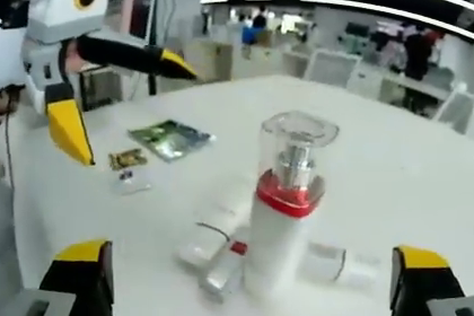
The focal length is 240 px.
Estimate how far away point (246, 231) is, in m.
0.23
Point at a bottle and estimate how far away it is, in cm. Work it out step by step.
Pixel: (291, 185)
Edges: (254, 199), (315, 213)
Span in pixels = √((315 - 254)² + (213 - 199)²) = 63 px
Actual span ≈ 3.8 cm
Distance = focal length × actual span / span in pixels = 240 × 3.8 / 63 = 14.5 cm
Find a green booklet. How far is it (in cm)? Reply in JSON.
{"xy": [168, 138], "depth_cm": 45.6}
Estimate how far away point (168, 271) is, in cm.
20.4
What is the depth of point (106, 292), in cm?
6.2
